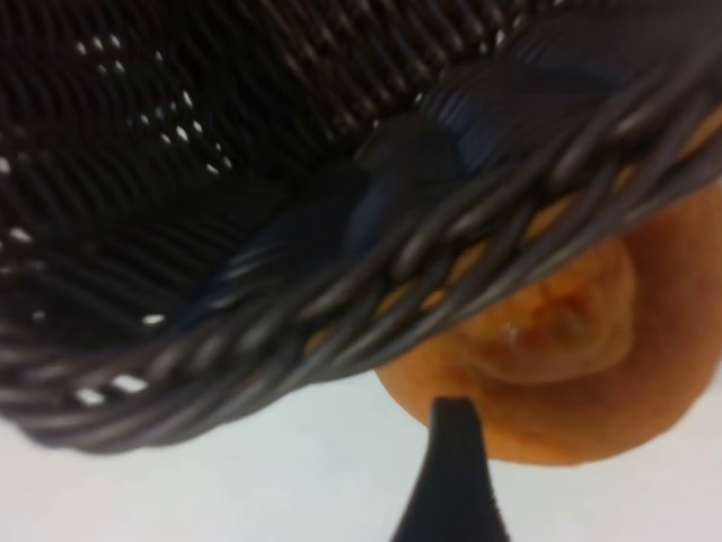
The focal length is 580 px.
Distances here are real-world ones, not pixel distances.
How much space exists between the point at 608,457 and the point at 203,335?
10.6 cm

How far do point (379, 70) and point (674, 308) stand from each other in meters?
0.100

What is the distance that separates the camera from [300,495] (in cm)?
19.1

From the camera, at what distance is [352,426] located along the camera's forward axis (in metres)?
0.187

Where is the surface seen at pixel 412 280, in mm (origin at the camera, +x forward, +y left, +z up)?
(88, -7, -3)

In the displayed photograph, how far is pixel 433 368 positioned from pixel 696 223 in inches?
2.60

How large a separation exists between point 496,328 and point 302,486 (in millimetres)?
104

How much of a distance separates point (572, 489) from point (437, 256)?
4.96 inches

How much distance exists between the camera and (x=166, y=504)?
198mm

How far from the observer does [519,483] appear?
0.180 meters

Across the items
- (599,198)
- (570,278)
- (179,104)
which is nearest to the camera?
(599,198)

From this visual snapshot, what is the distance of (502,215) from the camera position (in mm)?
85

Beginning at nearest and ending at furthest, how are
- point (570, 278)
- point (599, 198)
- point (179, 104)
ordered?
point (599, 198) → point (570, 278) → point (179, 104)

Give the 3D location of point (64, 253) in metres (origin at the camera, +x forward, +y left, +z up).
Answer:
(0.119, 0.061, 0.001)

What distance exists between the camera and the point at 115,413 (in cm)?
9.4

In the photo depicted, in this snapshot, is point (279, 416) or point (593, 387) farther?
point (279, 416)

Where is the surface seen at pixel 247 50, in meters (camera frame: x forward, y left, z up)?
(0.176, 0.035, 0.063)

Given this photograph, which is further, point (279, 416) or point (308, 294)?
point (279, 416)

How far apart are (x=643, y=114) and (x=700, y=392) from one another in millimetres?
89

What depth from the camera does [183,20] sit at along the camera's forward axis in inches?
6.91

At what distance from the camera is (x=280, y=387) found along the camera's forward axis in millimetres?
91

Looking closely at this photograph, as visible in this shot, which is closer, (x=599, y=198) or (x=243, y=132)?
(x=599, y=198)

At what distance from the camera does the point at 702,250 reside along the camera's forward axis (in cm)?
12.8
